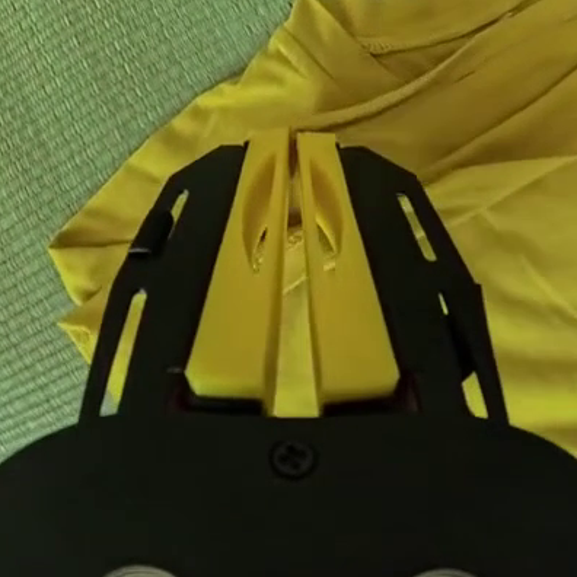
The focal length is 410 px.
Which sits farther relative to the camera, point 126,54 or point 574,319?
point 574,319

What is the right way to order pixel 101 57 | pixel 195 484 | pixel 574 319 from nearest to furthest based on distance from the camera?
pixel 195 484, pixel 101 57, pixel 574 319

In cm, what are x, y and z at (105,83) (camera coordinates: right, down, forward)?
(-10.6, -10.9, 19.7)

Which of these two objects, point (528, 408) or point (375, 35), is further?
point (528, 408)

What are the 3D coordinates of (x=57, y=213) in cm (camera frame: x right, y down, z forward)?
(-13.4, -3.6, 21.5)

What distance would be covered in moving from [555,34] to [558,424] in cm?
27.9

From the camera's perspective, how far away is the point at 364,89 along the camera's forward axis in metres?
0.204

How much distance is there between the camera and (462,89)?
209mm

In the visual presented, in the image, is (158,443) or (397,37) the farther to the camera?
(397,37)

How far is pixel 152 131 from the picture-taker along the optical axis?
20.8 centimetres

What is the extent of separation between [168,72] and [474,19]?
193mm

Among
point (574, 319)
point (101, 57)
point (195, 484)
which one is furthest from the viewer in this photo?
point (574, 319)

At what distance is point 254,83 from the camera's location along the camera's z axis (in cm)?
19.9

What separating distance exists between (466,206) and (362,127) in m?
0.077

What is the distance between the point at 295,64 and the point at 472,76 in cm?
11.0

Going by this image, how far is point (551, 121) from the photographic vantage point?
0.217m

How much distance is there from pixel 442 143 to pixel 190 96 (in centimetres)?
14.7

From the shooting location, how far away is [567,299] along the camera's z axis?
0.245 metres

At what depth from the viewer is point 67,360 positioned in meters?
0.237

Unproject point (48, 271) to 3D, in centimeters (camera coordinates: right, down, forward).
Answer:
(-14.1, -0.2, 22.3)

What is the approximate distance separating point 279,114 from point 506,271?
0.166m

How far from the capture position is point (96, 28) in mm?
188

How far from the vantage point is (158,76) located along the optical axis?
200mm
